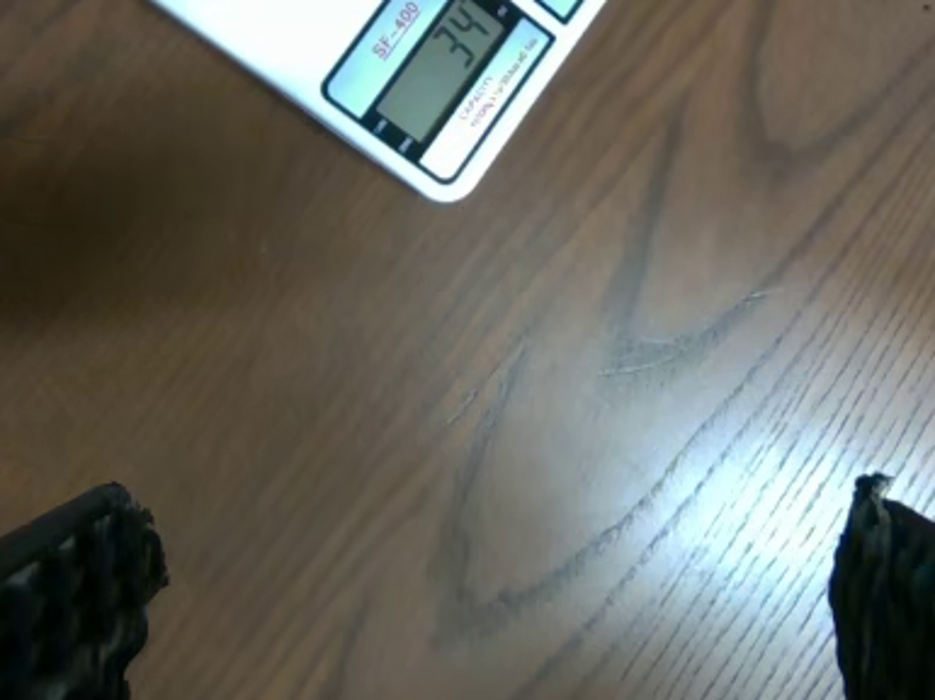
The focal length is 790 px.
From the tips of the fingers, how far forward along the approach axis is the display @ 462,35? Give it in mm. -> 213 millimetres
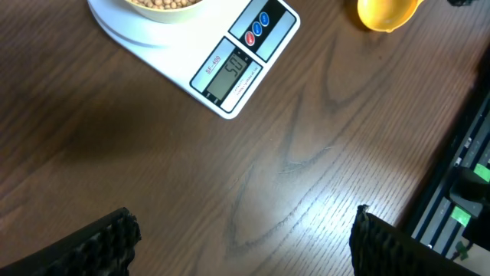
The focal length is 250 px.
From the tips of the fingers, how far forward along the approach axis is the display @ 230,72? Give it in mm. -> 209 millimetres
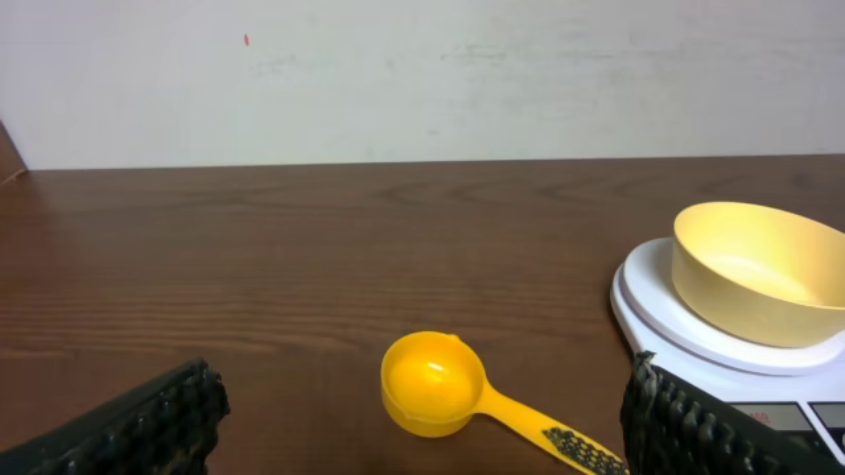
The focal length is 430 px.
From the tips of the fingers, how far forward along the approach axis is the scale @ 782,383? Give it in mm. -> 125 millimetres
